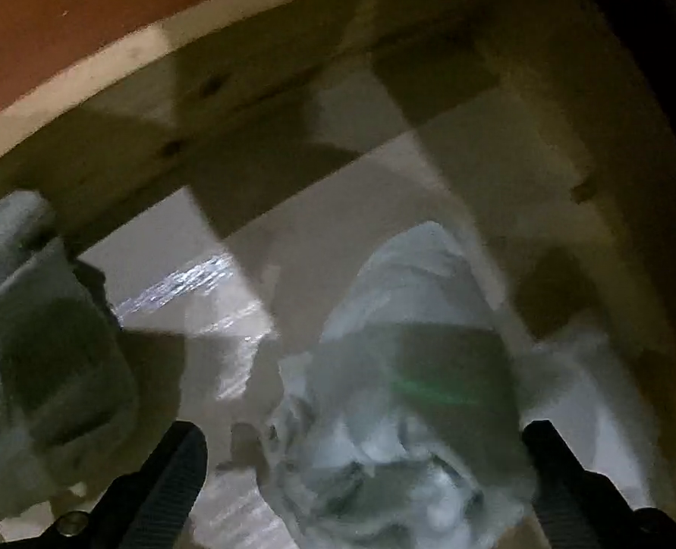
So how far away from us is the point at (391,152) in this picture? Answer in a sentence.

The depth is 16.9 cm.

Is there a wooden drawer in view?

Yes

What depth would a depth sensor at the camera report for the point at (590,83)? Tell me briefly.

15.4 cm, roughly.

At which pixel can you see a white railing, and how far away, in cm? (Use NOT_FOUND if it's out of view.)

NOT_FOUND

